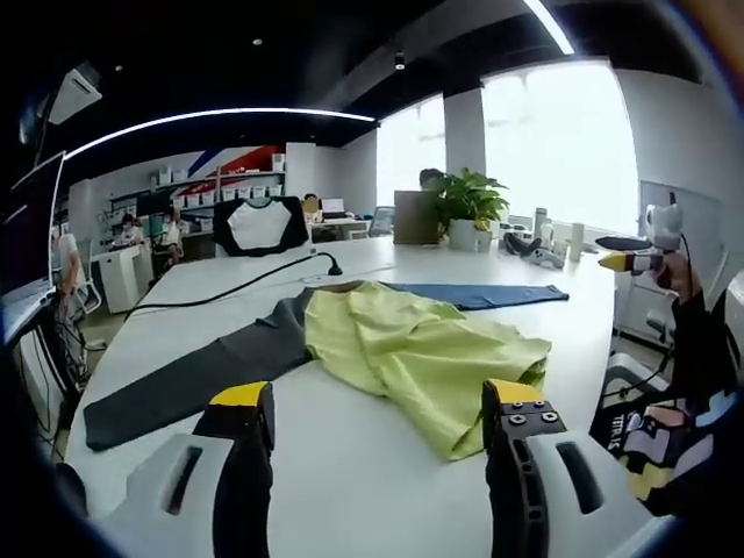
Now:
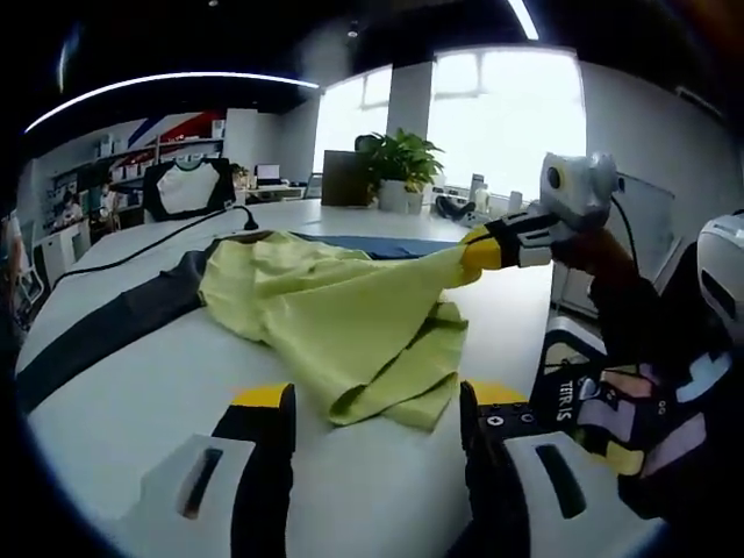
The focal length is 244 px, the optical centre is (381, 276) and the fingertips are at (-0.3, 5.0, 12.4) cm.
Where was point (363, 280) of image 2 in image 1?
[462, 338]
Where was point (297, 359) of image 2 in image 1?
[418, 412]
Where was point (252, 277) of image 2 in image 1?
[356, 331]
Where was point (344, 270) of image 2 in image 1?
[444, 328]
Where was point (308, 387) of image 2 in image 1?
[430, 433]
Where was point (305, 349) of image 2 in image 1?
[424, 403]
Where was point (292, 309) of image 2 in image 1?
[406, 367]
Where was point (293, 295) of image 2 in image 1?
[403, 353]
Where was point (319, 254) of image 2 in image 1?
[414, 308]
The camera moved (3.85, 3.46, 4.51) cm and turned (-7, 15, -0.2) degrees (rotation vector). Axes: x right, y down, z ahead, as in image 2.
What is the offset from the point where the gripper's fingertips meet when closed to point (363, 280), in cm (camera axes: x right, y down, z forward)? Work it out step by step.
In image 1: (462, 338)
Lens distortion: too large to triangulate
Depth ≈ 20.8 cm
Right of the camera = (x - centre x) × depth / focal length = (363 - 381) × 20.8 / 244 = -1.5 cm
Down from the camera = (y - centre y) × depth / focal length = (280 - 276) × 20.8 / 244 = 0.3 cm
From the fingertips = (right, down, depth) - fingertips = (-1.5, 0.3, 20.8) - (-0.3, 5.0, 12.4) = (-1.2, -4.7, 8.4) cm
Between the fingers? no
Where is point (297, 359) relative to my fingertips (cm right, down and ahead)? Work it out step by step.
In image 1: (418, 412)
Lens distortion: too large to triangulate
Depth ≈ 14.7 cm
Right of the camera ≈ -5.5 cm
Down from the camera ≈ 5.5 cm
From the fingertips = (right, down, depth) - fingertips = (-5.5, 5.5, 14.7) - (-0.3, 5.0, 12.4) = (-5.2, 0.5, 2.3) cm
Between the fingers? no
